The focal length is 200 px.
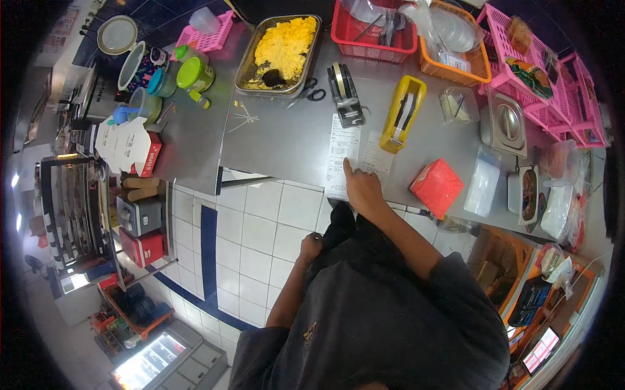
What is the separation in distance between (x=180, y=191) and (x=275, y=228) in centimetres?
107.3

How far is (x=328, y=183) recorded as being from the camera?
21.18 inches

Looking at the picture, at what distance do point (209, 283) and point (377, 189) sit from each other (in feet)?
6.769

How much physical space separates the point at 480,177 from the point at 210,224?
187.5cm

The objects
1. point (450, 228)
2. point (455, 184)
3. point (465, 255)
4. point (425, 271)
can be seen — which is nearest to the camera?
point (425, 271)

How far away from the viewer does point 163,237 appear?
163.8 centimetres

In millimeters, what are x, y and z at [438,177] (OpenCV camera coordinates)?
(268, -36, 372)

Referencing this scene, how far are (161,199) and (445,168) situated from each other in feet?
7.211

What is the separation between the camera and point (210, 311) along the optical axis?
181.9 cm

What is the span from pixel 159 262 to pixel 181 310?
0.719 metres

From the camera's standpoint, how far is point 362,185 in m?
0.441

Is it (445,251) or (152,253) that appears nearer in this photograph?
(445,251)

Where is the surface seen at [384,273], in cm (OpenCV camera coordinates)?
(14.5, 16.1, 36.8)

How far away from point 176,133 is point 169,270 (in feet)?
6.905

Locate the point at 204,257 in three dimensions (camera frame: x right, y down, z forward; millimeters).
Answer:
(-1091, 636, 1715)

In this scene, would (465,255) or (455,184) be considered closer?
(455,184)

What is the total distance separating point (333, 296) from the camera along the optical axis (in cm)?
32.9

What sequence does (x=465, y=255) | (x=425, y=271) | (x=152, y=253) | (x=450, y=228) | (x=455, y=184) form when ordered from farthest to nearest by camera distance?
(x=152, y=253)
(x=465, y=255)
(x=450, y=228)
(x=455, y=184)
(x=425, y=271)

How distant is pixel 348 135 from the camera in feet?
1.696

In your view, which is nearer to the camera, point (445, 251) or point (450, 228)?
point (450, 228)

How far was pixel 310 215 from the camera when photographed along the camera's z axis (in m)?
1.442

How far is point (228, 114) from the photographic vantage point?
576mm

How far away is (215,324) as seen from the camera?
1803 millimetres
